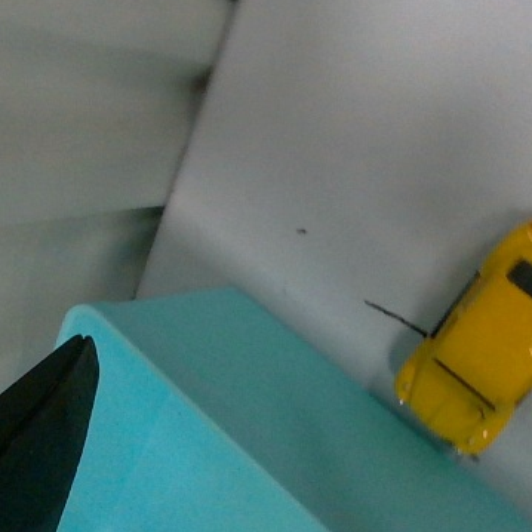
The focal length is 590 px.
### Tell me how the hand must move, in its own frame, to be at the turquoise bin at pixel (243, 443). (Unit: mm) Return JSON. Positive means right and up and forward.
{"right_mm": -19, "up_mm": -105, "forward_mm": 63}

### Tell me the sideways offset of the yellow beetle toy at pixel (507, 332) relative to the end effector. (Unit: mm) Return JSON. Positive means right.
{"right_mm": 78}

